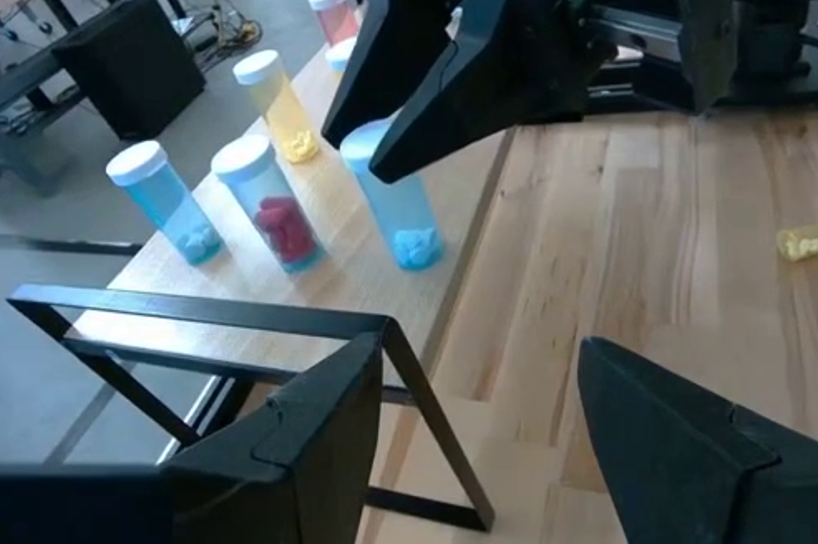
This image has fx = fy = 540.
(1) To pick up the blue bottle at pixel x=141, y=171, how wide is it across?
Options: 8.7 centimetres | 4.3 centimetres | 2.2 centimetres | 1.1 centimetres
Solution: 2.2 centimetres
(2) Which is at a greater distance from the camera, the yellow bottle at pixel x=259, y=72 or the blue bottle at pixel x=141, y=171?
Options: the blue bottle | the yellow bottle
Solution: the yellow bottle
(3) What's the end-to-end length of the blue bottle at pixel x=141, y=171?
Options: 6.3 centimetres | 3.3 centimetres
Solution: 6.3 centimetres
